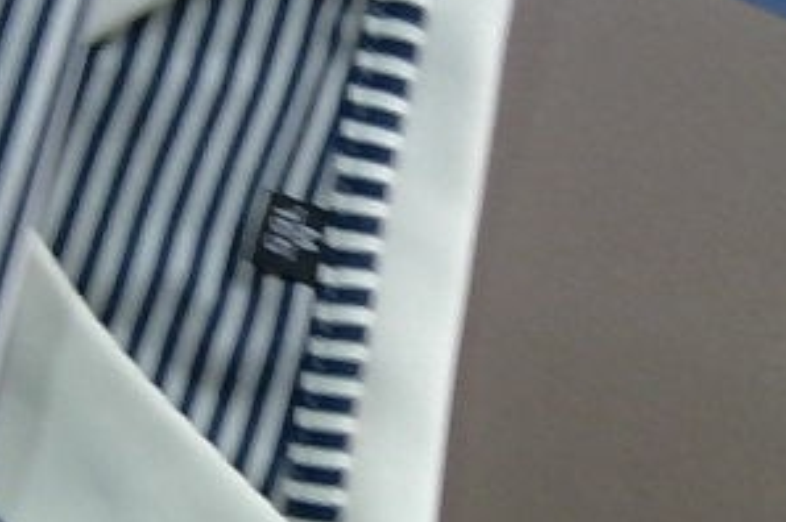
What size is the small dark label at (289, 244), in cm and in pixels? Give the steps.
True size ≈ 1.4 cm
Edge pixels: (282, 275), (300, 200)
Apparent size = √((300 − 282)² + (275 − 200)²) = 77 px
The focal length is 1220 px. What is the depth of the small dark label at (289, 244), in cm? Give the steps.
Depth = focal length × true size / apparent size = 1220 × 1.4 / 77 = 22.2 cm
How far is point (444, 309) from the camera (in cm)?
23.4
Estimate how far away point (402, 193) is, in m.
0.231
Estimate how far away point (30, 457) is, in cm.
21.3
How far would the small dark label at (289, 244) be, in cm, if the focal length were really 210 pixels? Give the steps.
Depth = focal length × true size / apparent size = 210 × 1.4 / 77 = 3.8 cm
